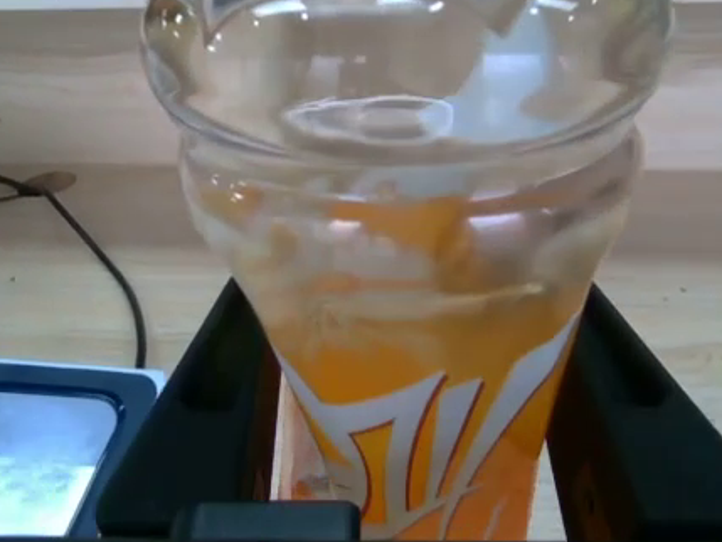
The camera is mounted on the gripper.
Say the depth of the point at (153, 330). [m]
0.345 m.
the depth at the point at (36, 414) (m)?
0.207 m.
distance from camera to the point at (32, 270) (m)?
0.398 m.
Do you think the point at (137, 110) or the point at (2, 401) is closer to the camera?
The point at (2, 401).
How far into the scene is the point at (662, 224), counting from the camera (m)?
0.409 m.
If I'm looking through this camera, how far away is the point at (206, 487) (m)?
0.069 m.
How far are the point at (662, 224) and the point at (137, 110) from each other (m)?
0.451 m.
